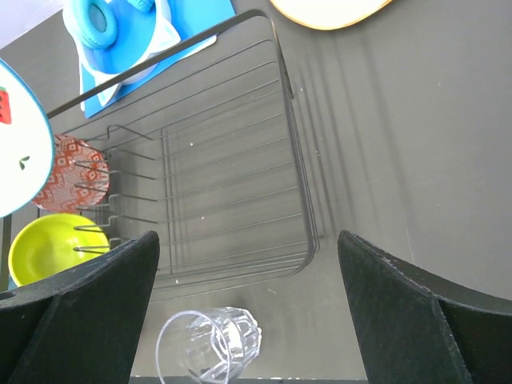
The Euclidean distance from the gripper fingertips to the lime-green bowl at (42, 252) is thirty-seven centimetres.
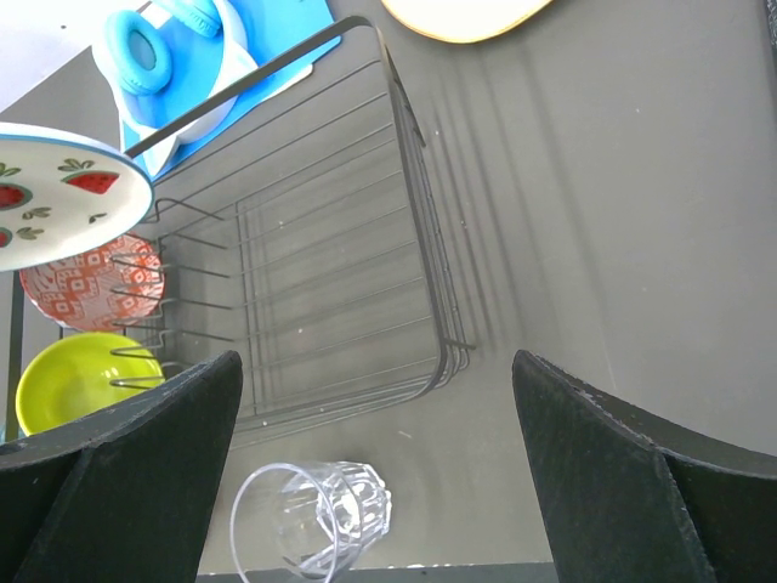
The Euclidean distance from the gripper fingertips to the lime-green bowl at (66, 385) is thirty-nine centimetres.
